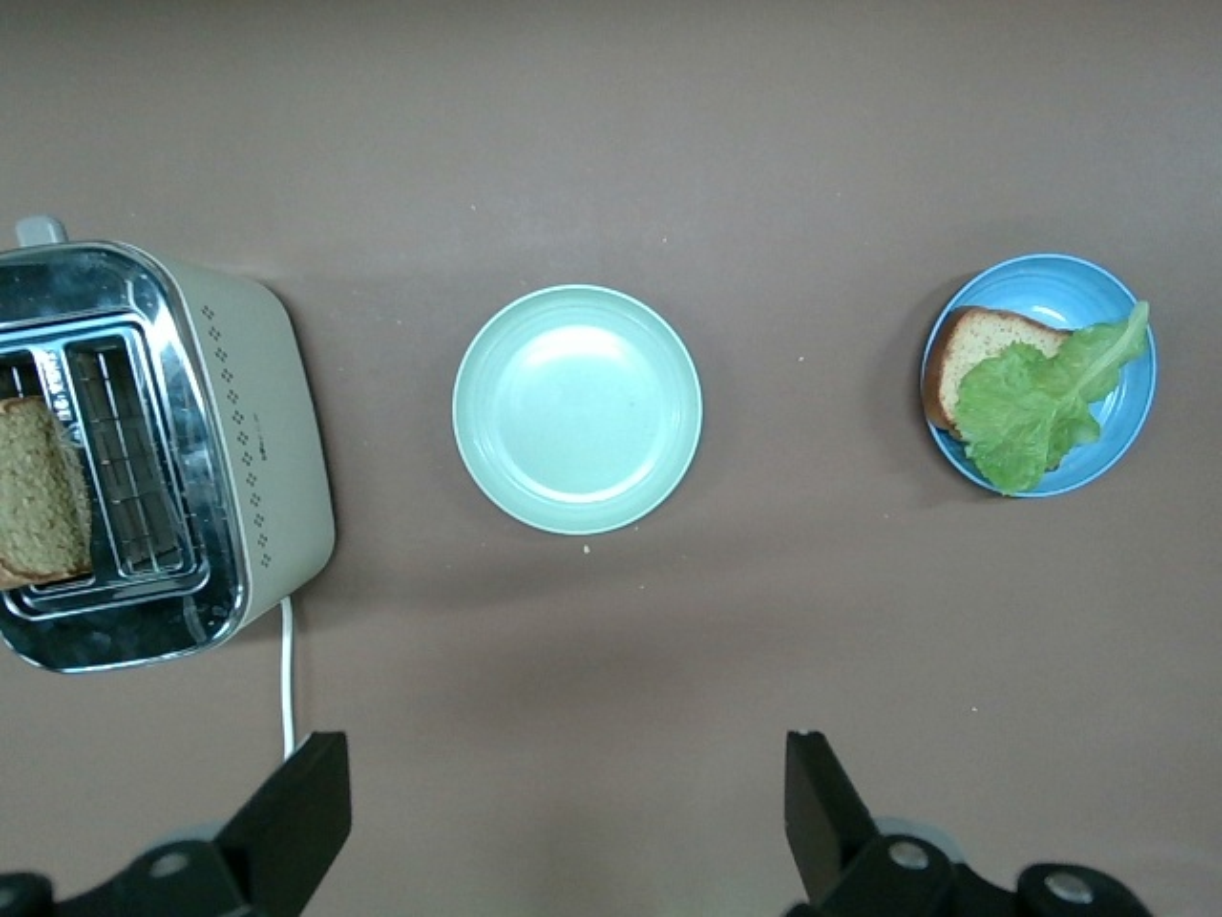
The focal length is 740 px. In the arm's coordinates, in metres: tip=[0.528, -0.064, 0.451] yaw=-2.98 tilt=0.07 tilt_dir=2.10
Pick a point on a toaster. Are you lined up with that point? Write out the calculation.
Toaster: at (163, 362)
Where the gripper would land: (592, 461)
Error right in the picture ≈ -0.240 m
Error up in the picture ≈ 0.087 m
Picture right, in the arm's axes = (cos(yaw), sin(yaw)) = (cos(-2.98), sin(-2.98)) = (-0.987, -0.161)
Picture up, in the arm's axes = (-sin(yaw), cos(yaw)) = (0.161, -0.987)
Move = error right × picture right + error up × picture up = -0.240 × (-0.987, -0.161) + 0.087 × (0.161, -0.987) = (0.251, -0.047) m
New position = tip + move = (0.528, -0.064) + (0.251, -0.047) = (0.779, -0.111) m
Distance to move = √(0.251² + (-0.047)²) = 0.255 m
Lined up (within 0.02 m)? 0.255 ≥ 0.02, so no
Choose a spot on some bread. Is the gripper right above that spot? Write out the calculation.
Bread: at (44, 497)
Where the gripper would land: (592, 461)
Error right in the picture ≈ -0.313 m
Error up in the picture ≈ 0.011 m, after correcting for the viewing angle (in raw pixels, the point is below the landing spot)
Picture right, in the arm's axes = (cos(yaw), sin(yaw)) = (cos(-2.98), sin(-2.98)) = (-0.987, -0.161)
Picture up, in the arm's axes = (-sin(yaw), cos(yaw)) = (0.161, -0.987)
Move = error right × picture right + error up × picture up = -0.313 × (-0.987, -0.161) + 0.011 × (0.161, -0.987) = (0.311, 0.040) m
New position = tip + move = (0.528, -0.064) + (0.311, 0.040) = (0.839, -0.024) m
Distance to move = √(0.311² + 0.040²) = 0.314 m
Lined up (within 0.02 m)? 0.314 ≥ 0.02, so no
